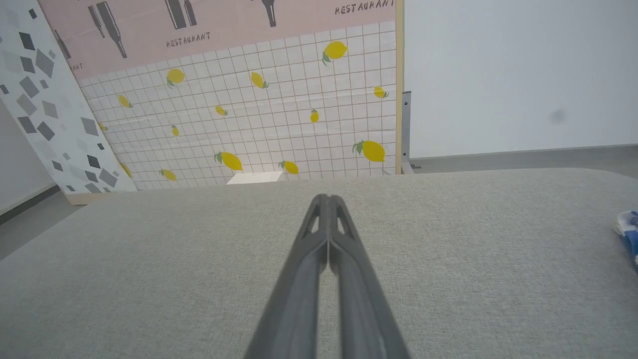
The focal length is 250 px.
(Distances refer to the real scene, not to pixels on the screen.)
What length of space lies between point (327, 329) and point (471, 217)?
8.46 inches

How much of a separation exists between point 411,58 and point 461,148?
431 millimetres

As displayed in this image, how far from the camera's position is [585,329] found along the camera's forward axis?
172mm

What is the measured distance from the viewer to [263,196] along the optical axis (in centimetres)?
42.1

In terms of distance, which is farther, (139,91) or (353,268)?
(139,91)

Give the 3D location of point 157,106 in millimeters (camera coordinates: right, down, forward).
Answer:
(-645, -290, 965)

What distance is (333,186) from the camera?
42.0cm

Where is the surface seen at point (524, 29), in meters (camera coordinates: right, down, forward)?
(0.691, -0.508, 0.798)

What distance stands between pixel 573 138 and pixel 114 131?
6.275 ft

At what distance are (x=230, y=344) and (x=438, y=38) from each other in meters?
1.038

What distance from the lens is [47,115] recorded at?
1.071 meters

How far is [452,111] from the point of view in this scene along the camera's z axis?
0.967 meters

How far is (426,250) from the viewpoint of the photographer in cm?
25.9

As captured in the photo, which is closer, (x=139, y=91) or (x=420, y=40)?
(x=420, y=40)

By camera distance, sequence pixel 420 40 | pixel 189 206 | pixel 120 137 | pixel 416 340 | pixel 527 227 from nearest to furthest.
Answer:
1. pixel 416 340
2. pixel 527 227
3. pixel 189 206
4. pixel 420 40
5. pixel 120 137

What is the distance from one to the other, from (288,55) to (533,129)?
979 mm

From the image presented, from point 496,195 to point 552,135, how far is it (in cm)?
94.2

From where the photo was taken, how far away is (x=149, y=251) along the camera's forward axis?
326mm

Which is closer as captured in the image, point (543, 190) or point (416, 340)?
point (416, 340)

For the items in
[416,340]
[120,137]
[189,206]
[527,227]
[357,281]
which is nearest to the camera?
[357,281]

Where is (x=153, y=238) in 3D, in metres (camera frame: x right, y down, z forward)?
(-0.240, 0.086, 0.352)

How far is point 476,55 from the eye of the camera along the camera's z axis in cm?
86.0

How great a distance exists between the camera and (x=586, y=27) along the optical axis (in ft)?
2.497
